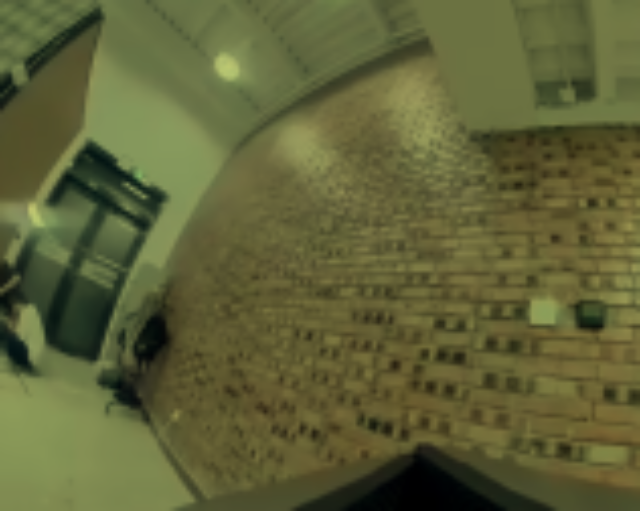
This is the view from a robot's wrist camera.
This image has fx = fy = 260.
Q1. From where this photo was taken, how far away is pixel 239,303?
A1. ~1.93 m

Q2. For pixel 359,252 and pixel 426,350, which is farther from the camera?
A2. pixel 359,252

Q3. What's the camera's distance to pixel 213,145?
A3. ~5.09 m

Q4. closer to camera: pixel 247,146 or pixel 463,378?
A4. pixel 463,378

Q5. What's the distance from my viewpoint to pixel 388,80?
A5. ~2.63 m

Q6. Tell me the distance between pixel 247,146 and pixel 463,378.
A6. ~5.10 m

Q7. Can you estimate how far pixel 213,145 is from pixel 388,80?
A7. ~3.61 m

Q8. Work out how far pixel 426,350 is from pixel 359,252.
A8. ~0.65 m

